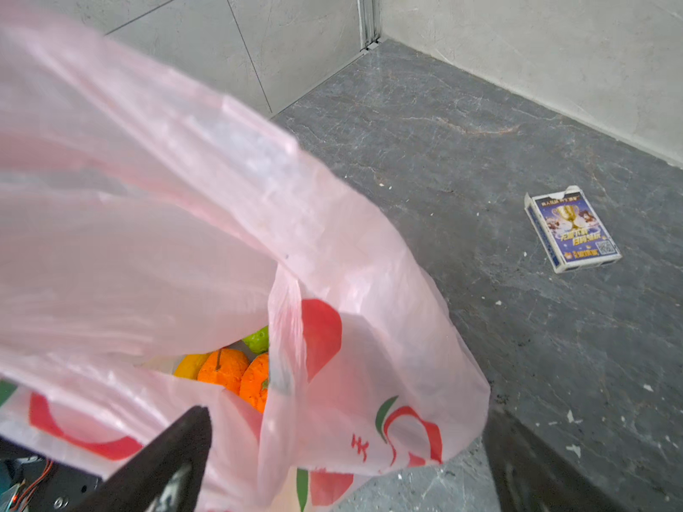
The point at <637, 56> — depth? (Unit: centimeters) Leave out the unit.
34.6
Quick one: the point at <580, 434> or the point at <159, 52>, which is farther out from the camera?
point at <159, 52>
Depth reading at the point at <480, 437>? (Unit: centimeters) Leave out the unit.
26.3
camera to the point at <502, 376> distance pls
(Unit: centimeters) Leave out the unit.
28.4
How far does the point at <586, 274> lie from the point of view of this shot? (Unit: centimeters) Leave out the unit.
31.3
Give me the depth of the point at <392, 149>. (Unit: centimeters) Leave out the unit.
45.4
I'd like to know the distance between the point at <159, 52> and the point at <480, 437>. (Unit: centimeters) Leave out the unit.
64.6
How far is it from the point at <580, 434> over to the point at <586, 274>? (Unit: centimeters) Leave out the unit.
15.5
